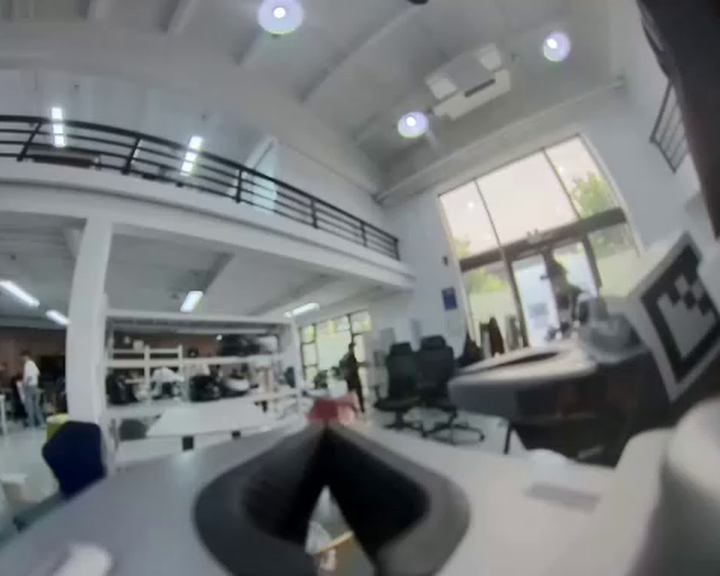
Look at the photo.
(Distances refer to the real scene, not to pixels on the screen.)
**Question:** Measure the point at (x=497, y=258) to the point at (x=203, y=238), straight line.
**Answer:** 4.39 meters.

**Question:** Determine the distance from the point at (x=472, y=202) to the point at (x=205, y=226).
**Answer:** 4.42 meters.

**Question:** Seen from the camera, which is farther off, the point at (x=440, y=381) or the point at (x=225, y=358)?
**Answer:** The point at (x=440, y=381).

**Question:** Ranking the point at (x=472, y=202) and the point at (x=203, y=238) by distance from the camera, which comes out farther?
**Answer:** The point at (x=472, y=202).

**Question:** the point at (x=205, y=226) vs the point at (x=261, y=253), which is further away
**Answer:** The point at (x=261, y=253).

**Question:** What's the range from the camera to the point at (x=497, y=258)?
**Answer:** 3.86 meters.

